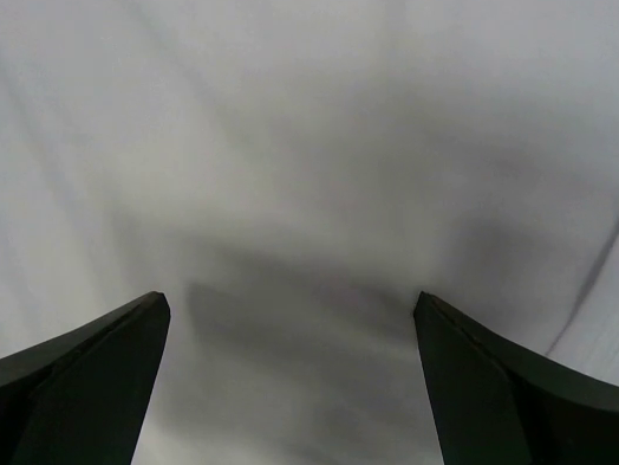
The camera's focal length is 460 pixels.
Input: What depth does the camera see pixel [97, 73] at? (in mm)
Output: 147 mm
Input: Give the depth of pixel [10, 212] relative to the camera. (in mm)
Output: 168 mm
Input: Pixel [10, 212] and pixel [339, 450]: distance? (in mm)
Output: 150 mm
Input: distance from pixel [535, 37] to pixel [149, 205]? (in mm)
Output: 125 mm
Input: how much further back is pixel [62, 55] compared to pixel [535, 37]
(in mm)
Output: 26 mm
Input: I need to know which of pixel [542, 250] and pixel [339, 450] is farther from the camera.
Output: pixel [339, 450]
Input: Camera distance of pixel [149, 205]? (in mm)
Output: 156 mm
